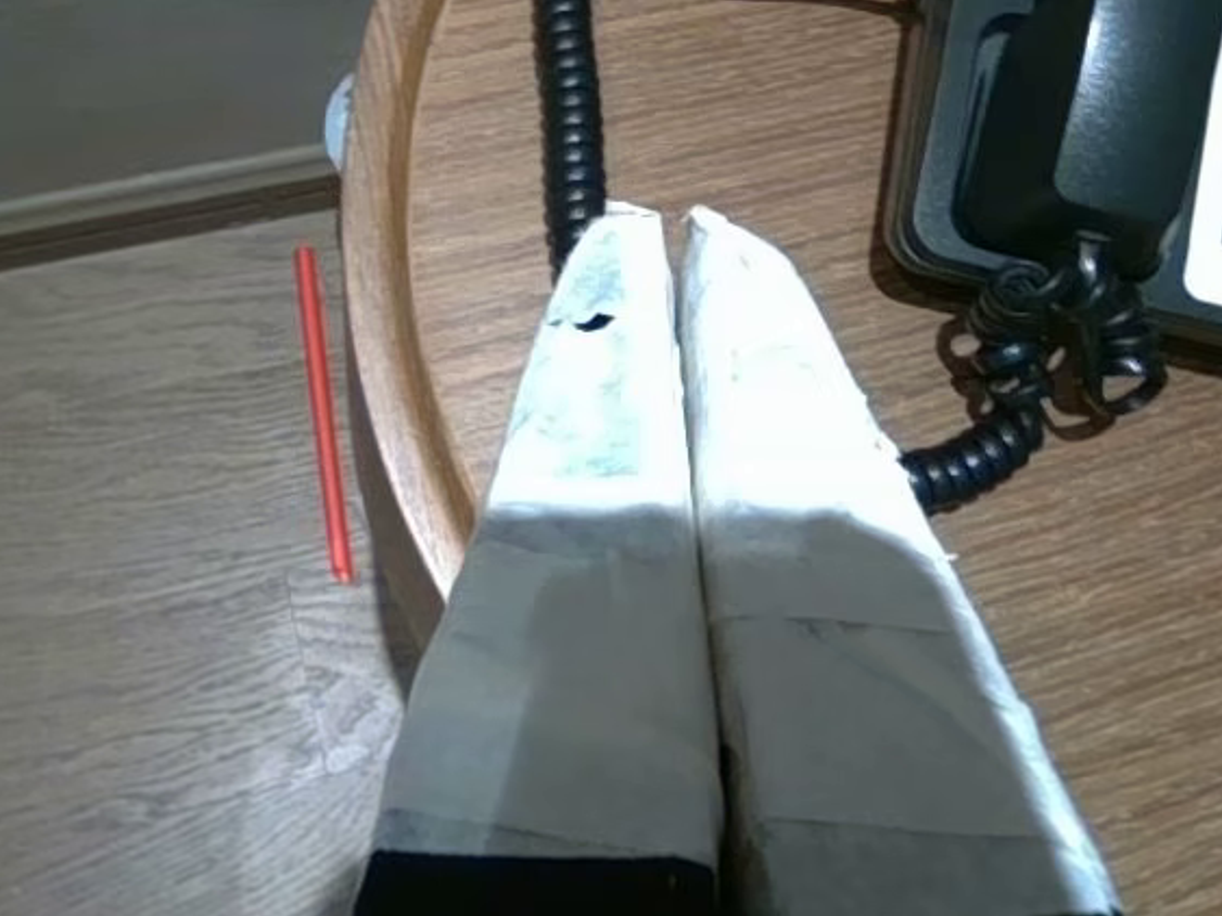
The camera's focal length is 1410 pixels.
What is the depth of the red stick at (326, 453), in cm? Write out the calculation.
Real size ≈ 24.3 cm
Edge pixels: (302, 245), (342, 582)
Size in the image = √((342 - 302)² + (582 - 245)²) = 339 px
Distance = focal length · real size / size in the image = 1410 · 24.3 / 339 = 101.1 cm
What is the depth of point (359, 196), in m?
0.347
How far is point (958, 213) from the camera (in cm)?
32.9
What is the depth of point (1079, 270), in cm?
31.7
